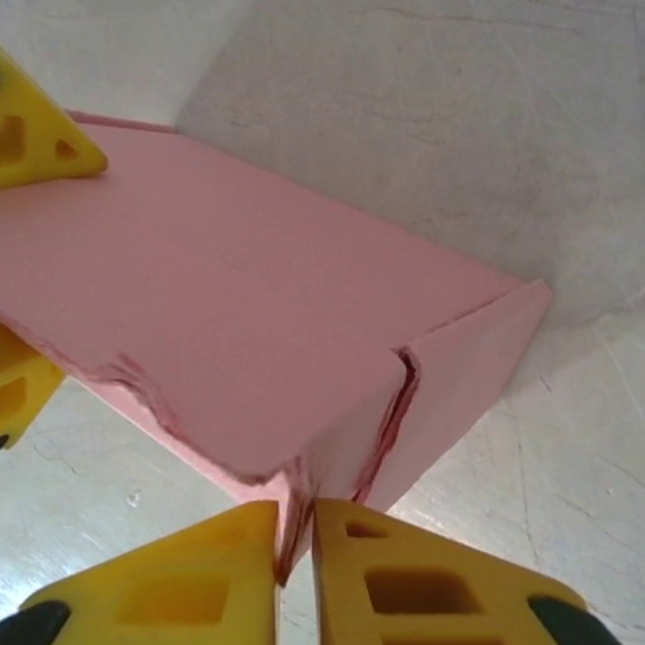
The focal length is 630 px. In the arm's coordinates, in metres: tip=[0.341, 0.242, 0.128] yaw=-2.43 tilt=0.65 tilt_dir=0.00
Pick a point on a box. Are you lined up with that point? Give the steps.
Box: at (245, 298)
Going straight down, the gripper lands at: (371, 476)
Gap right in the image: about -0.015 m
Gap up in the image: about 0.034 m
Image right, in the arm's axes = (cos(yaw), sin(yaw)) = (cos(-2.43), sin(-2.43)) = (-0.757, -0.653)
Image up, in the arm's axes = (-sin(yaw), cos(yaw)) = (0.653, -0.757)
Move = gap right * image right + gap up * image up = -0.015 * (-0.757, -0.653) + 0.034 * (0.653, -0.757) = (0.034, -0.016) m
New position = tip + move = (0.341, 0.242) + (0.034, -0.016) = (0.375, 0.226) m
Length of the move = sqrt(0.034^2 + (-0.016)^2) = 0.038 m
Lined up (within 0.02 m)? 0.038 >= 0.02, so no
